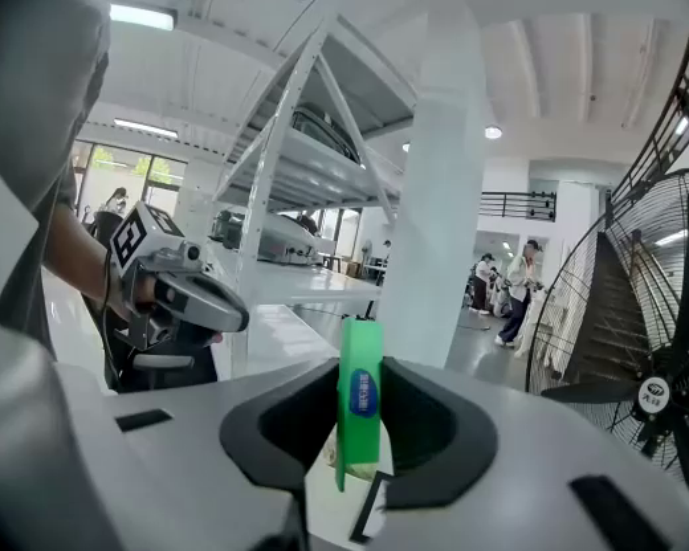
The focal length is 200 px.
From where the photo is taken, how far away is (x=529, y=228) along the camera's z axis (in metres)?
3.453

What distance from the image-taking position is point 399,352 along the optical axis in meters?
0.658

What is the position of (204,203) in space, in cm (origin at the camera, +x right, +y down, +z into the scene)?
(-326.6, -160.0, 401.8)

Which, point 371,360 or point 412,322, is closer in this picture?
point 371,360

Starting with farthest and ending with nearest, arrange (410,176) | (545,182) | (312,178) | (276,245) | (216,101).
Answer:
(545,182)
(216,101)
(276,245)
(312,178)
(410,176)

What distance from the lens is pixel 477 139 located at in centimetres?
51.3

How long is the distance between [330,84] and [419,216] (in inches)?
19.13

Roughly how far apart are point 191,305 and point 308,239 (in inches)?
37.45

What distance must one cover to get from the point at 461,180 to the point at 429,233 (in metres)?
0.206

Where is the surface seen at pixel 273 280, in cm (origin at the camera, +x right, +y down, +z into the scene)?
(-24.1, 1.7, 66.9)

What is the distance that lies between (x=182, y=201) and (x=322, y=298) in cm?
509.5

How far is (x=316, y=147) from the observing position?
51.1cm

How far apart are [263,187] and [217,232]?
160.3 cm

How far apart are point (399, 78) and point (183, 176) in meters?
5.485

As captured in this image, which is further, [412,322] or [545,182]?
[545,182]

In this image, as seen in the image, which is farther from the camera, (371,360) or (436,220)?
(436,220)

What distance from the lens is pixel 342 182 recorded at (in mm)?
812

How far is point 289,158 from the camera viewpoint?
628 millimetres

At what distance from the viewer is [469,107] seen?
18.93 inches

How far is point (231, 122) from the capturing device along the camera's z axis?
3.015 m

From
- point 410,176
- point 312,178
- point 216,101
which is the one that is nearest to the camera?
point 410,176

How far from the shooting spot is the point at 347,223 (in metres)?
4.769

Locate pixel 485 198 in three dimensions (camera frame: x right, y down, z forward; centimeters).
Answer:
(367.5, -199.9, 426.1)
